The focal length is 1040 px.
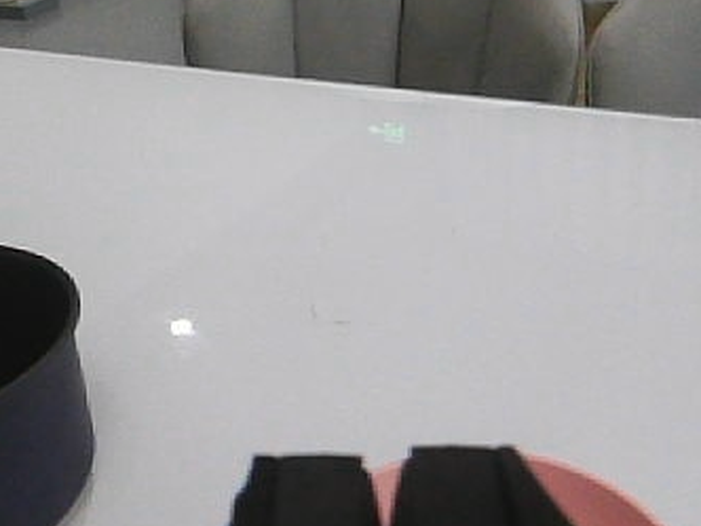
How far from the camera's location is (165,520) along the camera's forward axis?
0.458m

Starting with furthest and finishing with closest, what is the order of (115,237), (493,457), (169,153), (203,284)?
(169,153) → (115,237) → (203,284) → (493,457)

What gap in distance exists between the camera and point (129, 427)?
0.519m

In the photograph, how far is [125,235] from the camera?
723 millimetres

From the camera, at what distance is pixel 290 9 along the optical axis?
1.270m

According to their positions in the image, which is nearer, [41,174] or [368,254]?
[368,254]

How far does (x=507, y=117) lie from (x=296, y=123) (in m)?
0.183

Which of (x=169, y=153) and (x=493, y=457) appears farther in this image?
(x=169, y=153)

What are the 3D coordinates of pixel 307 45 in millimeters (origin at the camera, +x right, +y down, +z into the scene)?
(-54, -269, 1283)

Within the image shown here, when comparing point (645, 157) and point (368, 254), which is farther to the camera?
point (645, 157)

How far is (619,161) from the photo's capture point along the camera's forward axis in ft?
2.608

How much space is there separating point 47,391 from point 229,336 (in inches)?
6.95

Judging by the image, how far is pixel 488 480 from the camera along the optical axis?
110 millimetres

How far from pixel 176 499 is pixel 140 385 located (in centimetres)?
9.9

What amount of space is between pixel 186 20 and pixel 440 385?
32.75 inches

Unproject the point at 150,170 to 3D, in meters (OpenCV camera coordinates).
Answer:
(-0.159, -0.074, 0.827)

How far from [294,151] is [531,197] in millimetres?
208

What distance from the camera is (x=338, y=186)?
77.8cm

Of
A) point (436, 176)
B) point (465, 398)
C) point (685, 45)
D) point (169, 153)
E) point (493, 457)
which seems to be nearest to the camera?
point (493, 457)

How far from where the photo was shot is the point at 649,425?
503mm

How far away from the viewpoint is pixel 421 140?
852mm

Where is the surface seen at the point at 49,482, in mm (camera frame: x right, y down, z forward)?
(-127, 93, 444)

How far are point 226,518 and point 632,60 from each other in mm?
772
